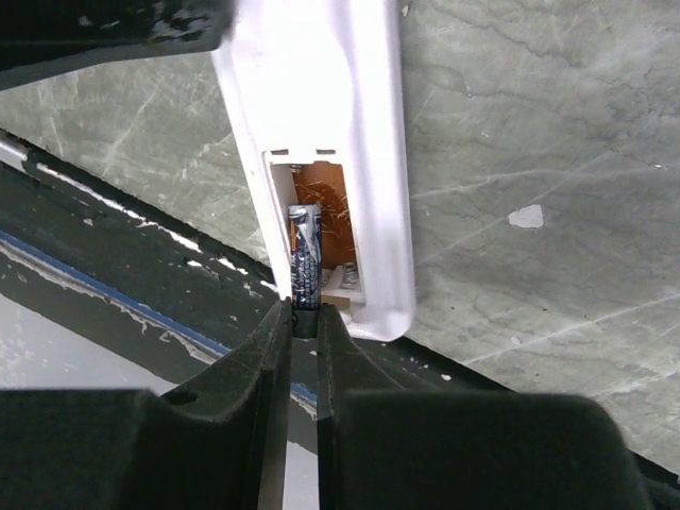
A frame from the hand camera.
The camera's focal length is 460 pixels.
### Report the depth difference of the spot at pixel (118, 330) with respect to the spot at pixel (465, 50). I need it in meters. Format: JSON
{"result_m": 0.130}

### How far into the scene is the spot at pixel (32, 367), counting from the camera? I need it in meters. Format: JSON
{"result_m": 0.320}

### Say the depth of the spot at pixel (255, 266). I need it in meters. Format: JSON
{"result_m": 0.190}

